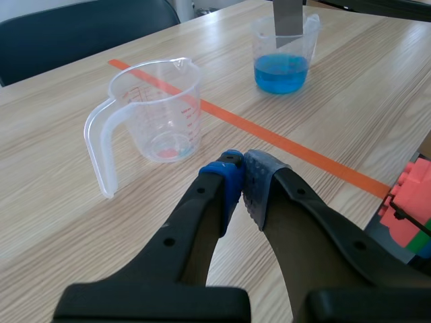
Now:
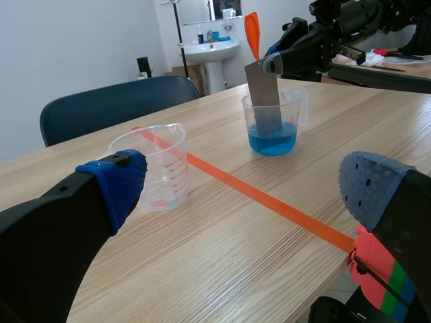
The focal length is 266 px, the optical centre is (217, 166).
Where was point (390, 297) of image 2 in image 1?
[421, 237]
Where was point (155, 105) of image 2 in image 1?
[128, 33]
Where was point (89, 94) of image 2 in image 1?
[44, 16]
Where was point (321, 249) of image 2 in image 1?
[355, 196]
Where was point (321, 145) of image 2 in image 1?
[330, 81]
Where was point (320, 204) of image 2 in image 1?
[343, 148]
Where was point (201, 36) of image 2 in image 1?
out of view
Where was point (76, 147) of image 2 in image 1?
[43, 86]
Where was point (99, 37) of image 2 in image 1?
out of view
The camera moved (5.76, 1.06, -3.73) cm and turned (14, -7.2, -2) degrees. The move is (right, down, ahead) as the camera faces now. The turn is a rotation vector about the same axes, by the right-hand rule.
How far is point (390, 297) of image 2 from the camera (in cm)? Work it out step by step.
In image 1: (421, 237)
Lens distortion: small
Without the rotation = (421, 237) rotated by (-14, 7.2, 2) degrees = (505, 338)
Disparity in x = 505 − 390 = 115 px
Pixels from centre = 505 − 217 = 288 px
Depth = (focal length × move right − pixels from centre × move ahead) ÷ disparity = (266 × 5.76 − 288 × (-3.73)) ÷ 115 = (1532.16 − (-1074.24)) ÷ 115 = 2606.4 ÷ 115 = 22.7 cm
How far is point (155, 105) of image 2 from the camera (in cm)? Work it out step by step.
In image 1: (128, 33)
Lens distortion: small
Without the rotation = (128, 33) rotated by (-14, 7.2, 2) degrees = (173, 107)
Disparity in x = 173 − 155 = 18 px
Pixels from centre = 173 − 217 = -44 px
Depth = (focal length × move right − pixels from centre × move ahead) ÷ disparity = (266 × 5.76 − (-44) × (-3.73)) ÷ 18 = (1532.16 − 164.12) ÷ 18 = 1368.04 ÷ 18 = 76.0 cm
